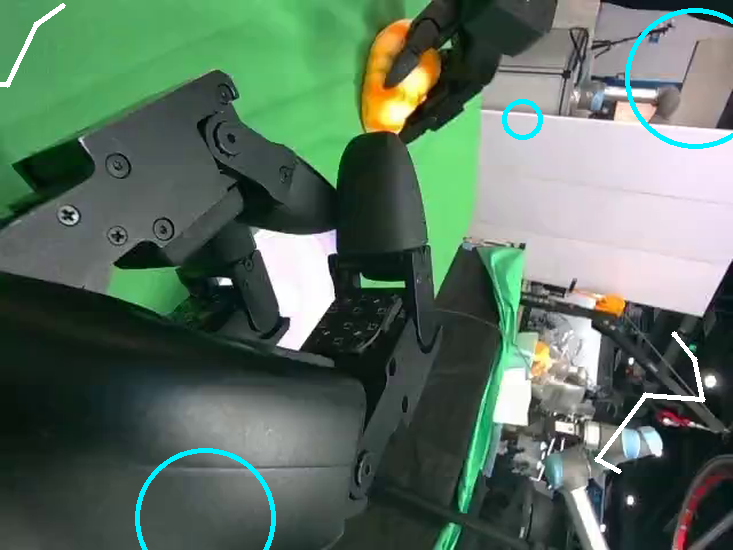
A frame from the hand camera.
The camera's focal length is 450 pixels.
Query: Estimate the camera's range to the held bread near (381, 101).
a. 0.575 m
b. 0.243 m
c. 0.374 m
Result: c. 0.374 m
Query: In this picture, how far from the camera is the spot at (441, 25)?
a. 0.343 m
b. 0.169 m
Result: a. 0.343 m
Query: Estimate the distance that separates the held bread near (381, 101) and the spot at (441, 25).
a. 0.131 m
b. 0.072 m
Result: b. 0.072 m
